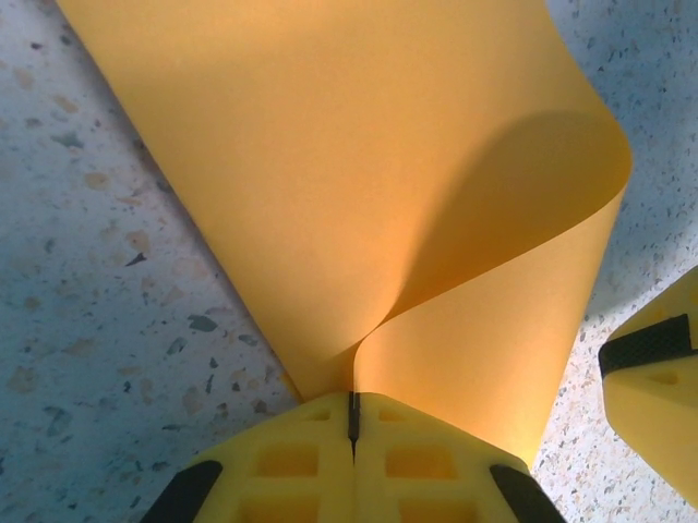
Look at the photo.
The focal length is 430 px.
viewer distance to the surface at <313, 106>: 7.8 centimetres
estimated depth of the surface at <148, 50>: 6.5 centimetres
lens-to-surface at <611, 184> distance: 12.4 centimetres
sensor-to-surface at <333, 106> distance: 8.0 centimetres
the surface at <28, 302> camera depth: 6.5 centimetres
